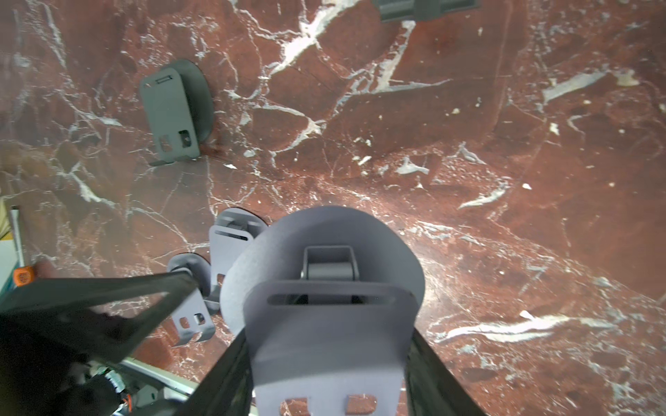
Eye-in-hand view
Checking: how far is the surface at column 256, row 339 from the surface at column 217, row 111? Roughly is fine. Tell me briefly.

23cm or so.

I'd like the distance from the camera to the surface at column 402, row 369. Roughly is fine. Answer in a sentence.

Its depth is about 8cm.

Tell me the distance from the viewpoint to the surface at column 377, row 156. Roughly is fine. Answer in a sentence.

That's 21cm.

For my depth test, please say which of the surface at column 256, row 339 and the surface at column 194, row 105 is the farther object. Answer in a sentence.

The surface at column 194, row 105, it's more distant.

What's the camera's distance to the surface at column 217, row 111? Roughly is fine. Tell me briefly.

Maybe 24cm.

